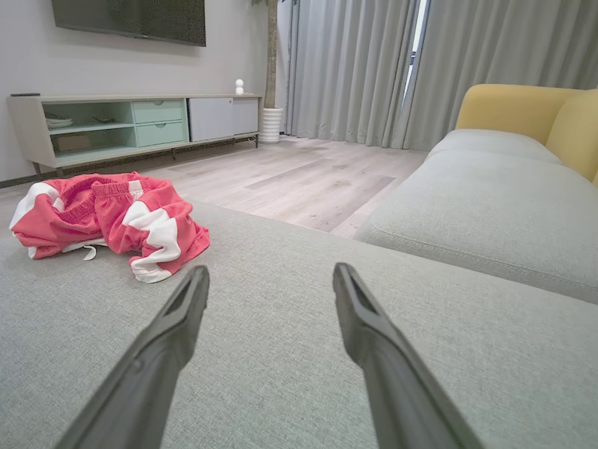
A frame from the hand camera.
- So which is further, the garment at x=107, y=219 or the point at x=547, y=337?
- the garment at x=107, y=219
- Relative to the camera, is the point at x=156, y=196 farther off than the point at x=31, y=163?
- no
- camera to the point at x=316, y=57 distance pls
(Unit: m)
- 3.74 meters
